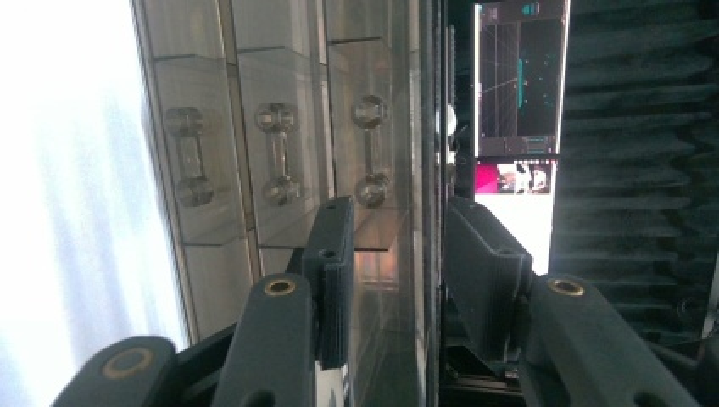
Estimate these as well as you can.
In this photo, of point (126, 334) and point (540, 206), the more distant one is point (540, 206).
The real-world distance between point (192, 306) and point (216, 277) is approximately twenty-three millimetres.
From the viewpoint of this photo, point (418, 155) is one hundred six millimetres away.
